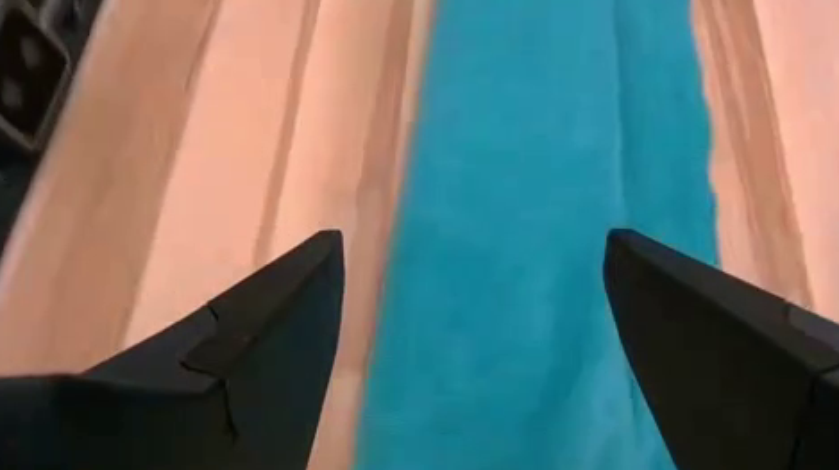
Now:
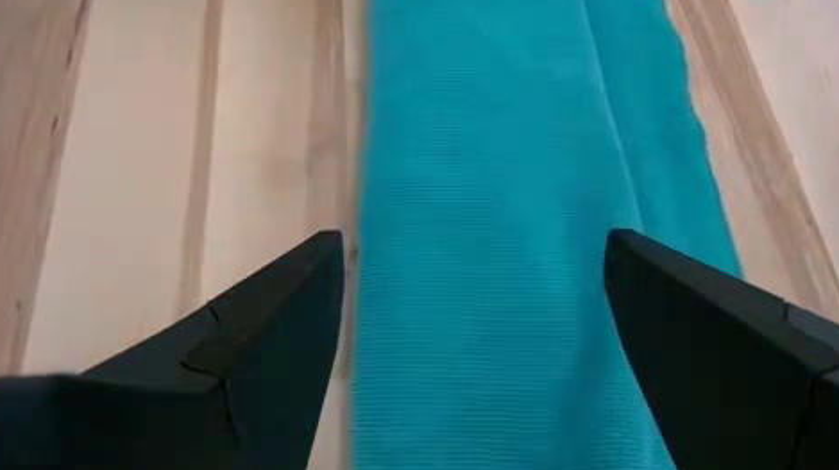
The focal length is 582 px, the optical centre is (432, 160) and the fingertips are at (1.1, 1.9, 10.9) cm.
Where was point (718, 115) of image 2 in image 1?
[734, 191]
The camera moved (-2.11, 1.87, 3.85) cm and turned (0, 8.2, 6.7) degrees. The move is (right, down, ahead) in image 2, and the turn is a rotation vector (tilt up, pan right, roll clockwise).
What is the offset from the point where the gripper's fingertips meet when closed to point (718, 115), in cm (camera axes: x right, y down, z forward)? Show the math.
In image 1: (734, 191)
Lens distortion: small
Corrected for the turn = (734, 191) rotated by (0, -8.2, -6.7) degrees = (637, 160)
Shift in x = 637 − 718 = -81 px
Pixels from centre = 637 − 432 = 205 px
Depth = (focal length × move right − pixels from centre × move ahead) / shift = (582 × (-2.11) − 205 × 3.85) / (-81) = (-1228.02 − 789.25) / (-81) = -2017.27 / (-81) = 24.9 cm
Right of the camera = (x − centre x) × depth / focal length = (718 − 432) × 24.9 / 582 = 12.2 cm
Down from the camera = (y − centre y) × depth / focal length = (115 − 160) × 24.9 / 582 = -1.9 cm
Offset = (right, down, depth) − fingertips = (12.2, -1.9, 24.9) − (1.1, 1.9, 10.9) = (11.1, -3.8, 14.0) cm
Would closing now pinch that exact spot? no
